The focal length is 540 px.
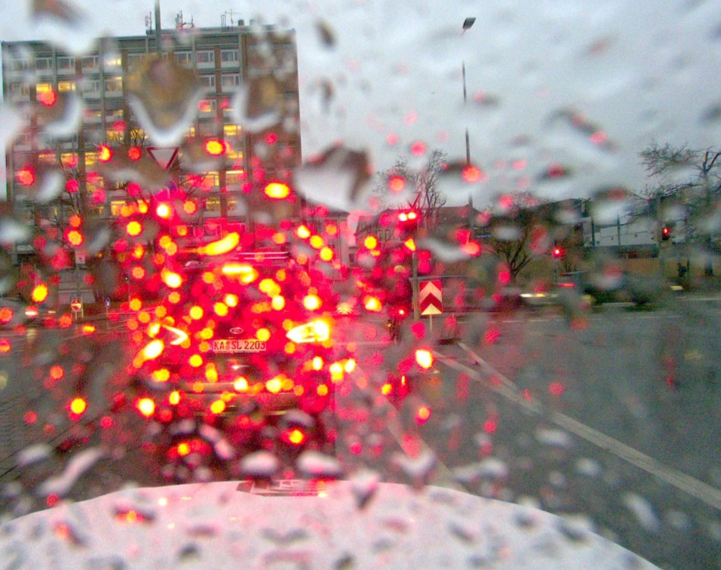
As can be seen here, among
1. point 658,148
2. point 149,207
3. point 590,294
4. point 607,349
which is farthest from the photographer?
point 658,148

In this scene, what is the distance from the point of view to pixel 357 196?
15966 mm

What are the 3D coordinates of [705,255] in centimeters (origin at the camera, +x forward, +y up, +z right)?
(6079, 304, 3374)

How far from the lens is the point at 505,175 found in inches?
491

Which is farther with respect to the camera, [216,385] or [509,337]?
[509,337]

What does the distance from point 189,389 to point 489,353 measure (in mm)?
9072

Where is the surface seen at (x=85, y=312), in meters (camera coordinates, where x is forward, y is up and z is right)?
(26.98, -1.44, -14.82)

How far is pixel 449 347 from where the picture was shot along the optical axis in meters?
12.8

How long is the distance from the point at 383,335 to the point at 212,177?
5.48m

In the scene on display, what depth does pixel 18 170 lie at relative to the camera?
2798 inches

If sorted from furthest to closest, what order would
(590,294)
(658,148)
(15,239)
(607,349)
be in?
(15,239) → (658,148) → (590,294) → (607,349)

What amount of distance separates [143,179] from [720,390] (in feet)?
36.2

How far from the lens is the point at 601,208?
79930 mm

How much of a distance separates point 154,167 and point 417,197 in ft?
24.5

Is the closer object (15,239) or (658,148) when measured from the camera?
(658,148)

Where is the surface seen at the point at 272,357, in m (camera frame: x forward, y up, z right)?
(4.75, -0.64, -0.81)

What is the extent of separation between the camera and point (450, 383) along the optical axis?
12.7 m

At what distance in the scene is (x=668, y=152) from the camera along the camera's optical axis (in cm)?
4906

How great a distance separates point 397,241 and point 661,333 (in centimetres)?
615

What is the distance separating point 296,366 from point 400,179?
38.7 ft

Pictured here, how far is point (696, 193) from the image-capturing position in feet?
156

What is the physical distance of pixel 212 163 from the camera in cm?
1240

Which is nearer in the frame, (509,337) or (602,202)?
(509,337)
